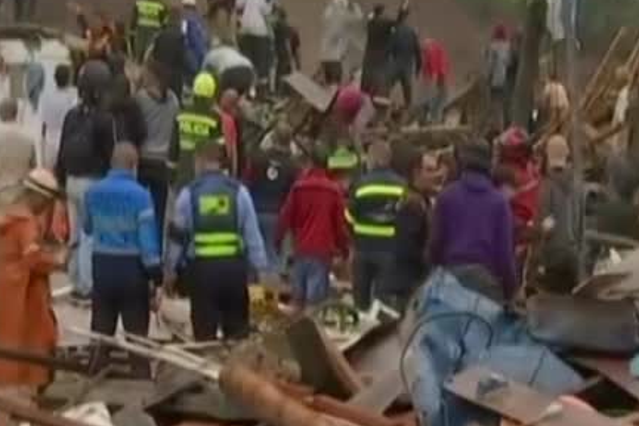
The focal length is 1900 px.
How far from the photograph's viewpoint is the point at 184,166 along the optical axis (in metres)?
15.3

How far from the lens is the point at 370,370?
33.0 ft

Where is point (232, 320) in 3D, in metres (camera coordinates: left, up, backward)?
(0.57, -0.70, -12.47)

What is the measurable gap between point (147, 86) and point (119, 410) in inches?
275

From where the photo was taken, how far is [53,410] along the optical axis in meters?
9.77

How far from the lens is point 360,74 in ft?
81.6

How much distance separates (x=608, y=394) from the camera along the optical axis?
30.9 feet

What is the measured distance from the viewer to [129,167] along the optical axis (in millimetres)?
12127

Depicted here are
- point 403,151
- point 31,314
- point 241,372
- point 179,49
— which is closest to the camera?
point 241,372

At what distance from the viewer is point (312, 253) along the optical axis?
13.6 meters

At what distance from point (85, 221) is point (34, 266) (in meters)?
0.85

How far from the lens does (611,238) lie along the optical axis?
14.2 meters

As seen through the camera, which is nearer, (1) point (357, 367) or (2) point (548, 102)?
(1) point (357, 367)

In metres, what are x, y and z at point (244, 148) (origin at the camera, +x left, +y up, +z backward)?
(0.66, 0.57, -16.66)

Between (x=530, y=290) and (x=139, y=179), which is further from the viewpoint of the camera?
(x=139, y=179)

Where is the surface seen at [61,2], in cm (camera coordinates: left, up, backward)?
(586, 479, -4307)

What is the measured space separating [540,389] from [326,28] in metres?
18.8

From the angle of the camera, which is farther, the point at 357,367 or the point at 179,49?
the point at 179,49

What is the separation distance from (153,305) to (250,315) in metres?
0.70

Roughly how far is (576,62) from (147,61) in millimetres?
7808

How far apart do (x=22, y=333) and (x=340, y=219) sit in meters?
2.94

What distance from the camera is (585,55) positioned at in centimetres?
4531

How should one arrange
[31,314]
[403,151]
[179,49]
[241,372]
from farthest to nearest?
[179,49] > [403,151] > [31,314] > [241,372]
